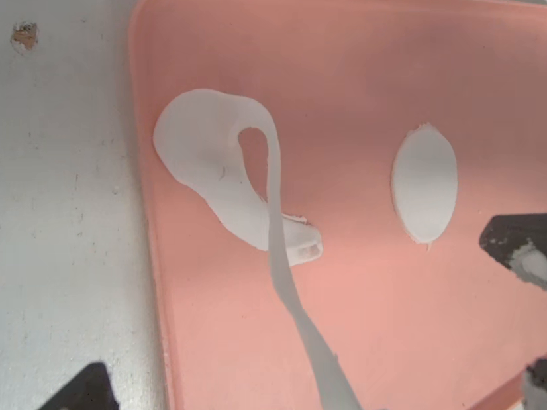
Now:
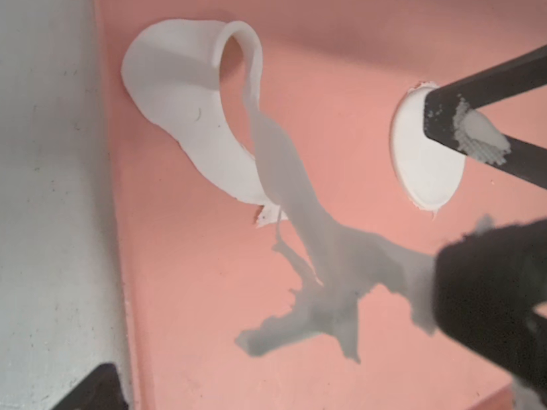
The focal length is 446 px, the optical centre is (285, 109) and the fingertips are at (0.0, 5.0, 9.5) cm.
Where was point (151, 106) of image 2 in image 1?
[180, 168]
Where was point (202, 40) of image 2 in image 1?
[225, 106]
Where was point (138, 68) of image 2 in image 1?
[168, 134]
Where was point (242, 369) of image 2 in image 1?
[261, 400]
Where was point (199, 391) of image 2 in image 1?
out of view
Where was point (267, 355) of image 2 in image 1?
[284, 387]
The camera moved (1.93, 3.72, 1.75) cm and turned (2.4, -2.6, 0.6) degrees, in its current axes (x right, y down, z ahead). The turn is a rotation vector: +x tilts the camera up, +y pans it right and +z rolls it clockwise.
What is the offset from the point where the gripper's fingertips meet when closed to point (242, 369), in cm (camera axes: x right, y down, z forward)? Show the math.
Match in image 1: (261, 400)
Lens distortion: small, but non-square pixels can throw off triangulation
Depth ≈ 20.5 cm
Right of the camera ≈ -2.1 cm
Down from the camera ≈ 11.2 cm
From the fingertips = (right, down, depth) - fingertips = (-2.1, 11.2, 20.5) - (0.0, 5.0, 9.5) = (-2.1, 6.2, 11.0) cm
Would closing now pinch that exact spot? no
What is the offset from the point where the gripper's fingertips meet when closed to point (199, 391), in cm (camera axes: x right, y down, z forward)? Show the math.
Match in image 1: out of view, so can't triangulate
Depth ≈ 19.4 cm
Right of the camera ≈ -3.8 cm
Down from the camera ≈ 11.5 cm
From the fingertips = (right, down, depth) - fingertips = (-3.8, 11.5, 19.4) - (0.0, 5.0, 9.5) = (-3.8, 6.5, 9.9) cm
Would closing now pinch that exact spot? no
